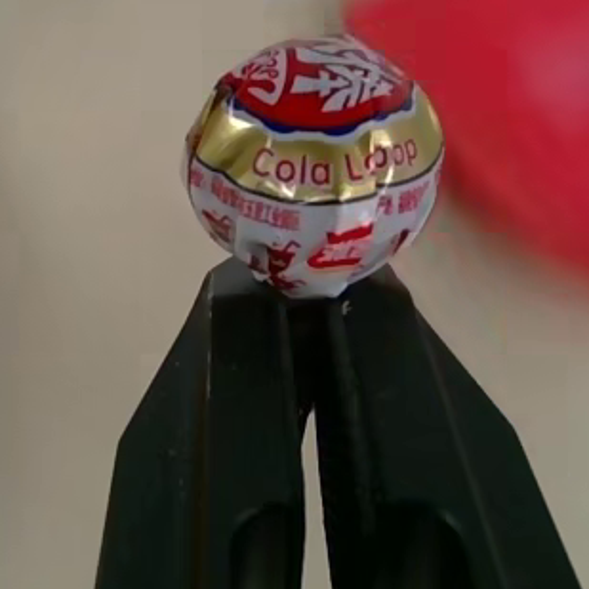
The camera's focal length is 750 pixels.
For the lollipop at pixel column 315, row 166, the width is 1.0 in.
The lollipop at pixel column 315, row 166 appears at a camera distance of 2.7 in.
